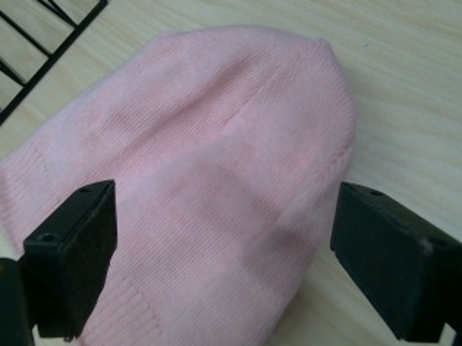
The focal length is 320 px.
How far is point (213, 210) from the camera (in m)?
0.159
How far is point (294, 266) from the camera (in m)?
0.141
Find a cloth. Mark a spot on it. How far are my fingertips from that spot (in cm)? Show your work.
Where the fingertips would meet: at (218, 200), depth ≈ 11.2 cm
Cloth: at (213, 126), depth ≈ 17.3 cm
Ahead = object depth - fingertip depth = 17.3 - 11.2 = 6.1 cm
Right of the fingertips ≈ 0.2 cm
Down from the fingertips ≈ -3.5 cm
Total distance = √(ahead² + right² + down²) = √(6.1² + 0.2² + (-3.5)²) = 7.0 cm
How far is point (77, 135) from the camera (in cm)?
19.0
